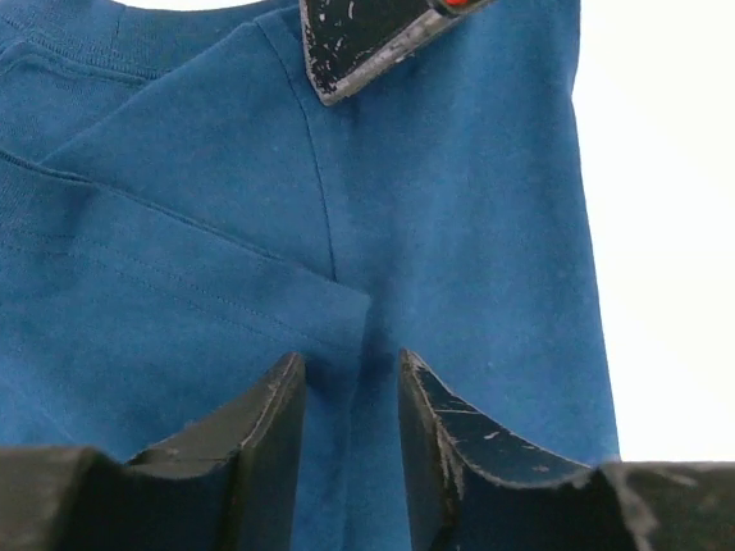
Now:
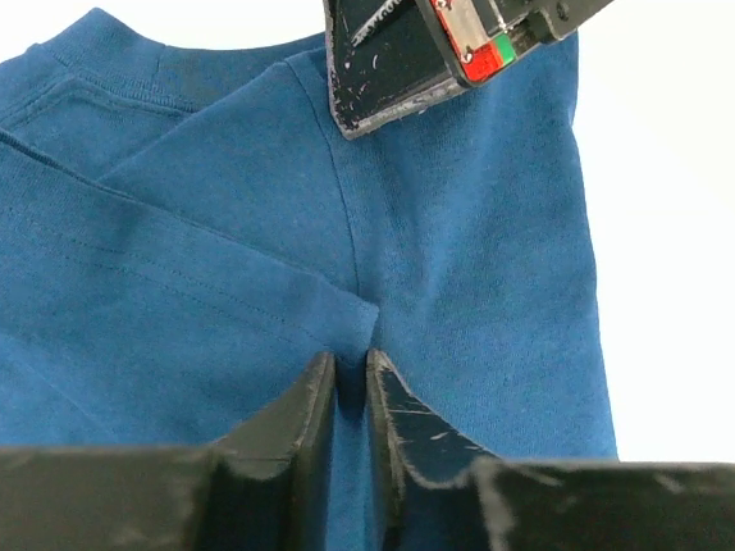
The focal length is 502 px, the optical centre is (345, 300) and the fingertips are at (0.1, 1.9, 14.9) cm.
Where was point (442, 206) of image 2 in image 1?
[425, 181]
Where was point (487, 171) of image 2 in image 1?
[475, 137]
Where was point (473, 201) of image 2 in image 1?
[459, 175]
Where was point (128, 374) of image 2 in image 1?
[85, 366]
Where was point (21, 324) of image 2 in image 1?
out of view
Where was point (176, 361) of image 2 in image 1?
[137, 353]
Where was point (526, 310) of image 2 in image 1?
[514, 295]
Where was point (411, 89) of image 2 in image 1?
[390, 38]
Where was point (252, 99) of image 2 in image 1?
[219, 63]
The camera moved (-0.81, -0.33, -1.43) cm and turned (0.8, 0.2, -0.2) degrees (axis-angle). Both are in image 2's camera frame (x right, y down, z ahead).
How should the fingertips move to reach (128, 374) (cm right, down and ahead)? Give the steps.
Match in image 1: (85, 366)
Lens distortion: small
Without the rotation = (85, 366) rotated by (-0.8, -0.2, 0.2) degrees = (82, 372)
Parallax in x = 82 − 128 = -46 px
Pixels from centre = 82 − 345 = -263 px
Depth = (focal length × move right − pixels from centre × move ahead) / parallax = (502 × (-0.81) − (-263) × (-1.43)) / (-46) = (-406.62 − 376.09) / (-46) = -782.71 / (-46) = 17.0 cm
Right of the camera = (x − centre x) × depth / focal length = (128 − 345) × 17.0 / 502 = -7.3 cm
Down from the camera = (y − centre y) × depth / focal length = (374 − 300) × 17.0 / 502 = 2.5 cm
From the fingertips = (right, down, depth) − fingertips = (-7.3, 2.5, 17.0) − (0.1, 1.9, 14.9) = (-7.4, 0.6, 2.1) cm
Would closing now pinch that exact spot? no
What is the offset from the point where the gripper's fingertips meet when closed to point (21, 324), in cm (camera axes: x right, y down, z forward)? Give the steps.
Match in image 1: out of view, so can't triangulate
Depth ≈ 16.2 cm
Right of the camera = (x − centre x) × depth / focal length = (21 − 345) × 16.2 / 502 = -10.5 cm
Down from the camera = (y − centre y) × depth / focal length = (324 − 300) × 16.2 / 502 = 0.8 cm
From the fingertips = (right, down, depth) − fingertips = (-10.5, 0.8, 16.2) − (0.1, 1.9, 14.9) = (-10.6, -1.1, 1.3) cm
Would closing now pinch that exact spot? no
